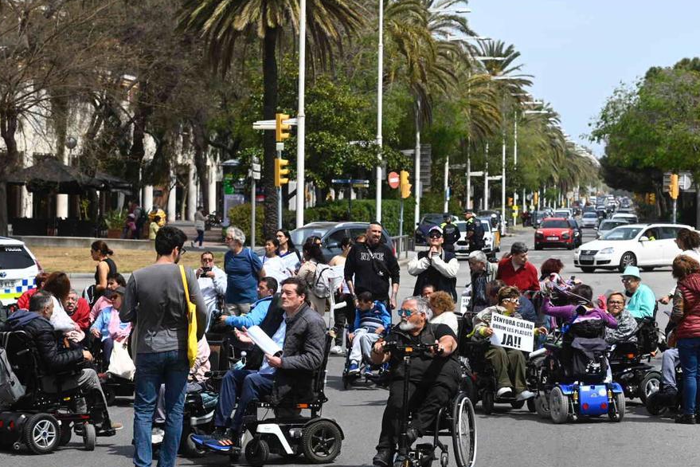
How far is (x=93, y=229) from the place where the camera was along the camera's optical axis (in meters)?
54.5

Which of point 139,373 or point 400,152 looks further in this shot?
point 400,152

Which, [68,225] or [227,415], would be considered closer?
[227,415]

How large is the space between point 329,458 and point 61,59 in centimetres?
3235

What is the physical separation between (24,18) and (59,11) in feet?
6.63

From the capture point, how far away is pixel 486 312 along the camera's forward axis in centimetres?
1410

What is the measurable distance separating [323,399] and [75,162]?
5321 cm

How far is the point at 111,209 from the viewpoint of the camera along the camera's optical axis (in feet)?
236

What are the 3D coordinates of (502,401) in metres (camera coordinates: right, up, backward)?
(1.57, -1.73, -14.15)

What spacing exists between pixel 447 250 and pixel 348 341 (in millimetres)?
4266

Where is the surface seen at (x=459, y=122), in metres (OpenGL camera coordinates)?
(5.71, 5.77, -71.31)

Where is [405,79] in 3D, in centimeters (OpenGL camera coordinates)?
(240, 662, -5899)

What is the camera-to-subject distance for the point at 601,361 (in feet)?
44.2

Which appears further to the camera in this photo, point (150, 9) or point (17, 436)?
point (150, 9)

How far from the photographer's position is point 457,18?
66366 mm

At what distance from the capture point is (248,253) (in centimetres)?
1695

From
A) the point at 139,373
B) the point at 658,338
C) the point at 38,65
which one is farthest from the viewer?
the point at 38,65

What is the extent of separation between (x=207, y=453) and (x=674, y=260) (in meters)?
4.92

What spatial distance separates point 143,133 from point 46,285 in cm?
4554

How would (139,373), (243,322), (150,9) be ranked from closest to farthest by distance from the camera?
(139,373) < (243,322) < (150,9)

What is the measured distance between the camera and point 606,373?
13.6 meters

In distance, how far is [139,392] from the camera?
10002 mm

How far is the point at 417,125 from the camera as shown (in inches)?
2393
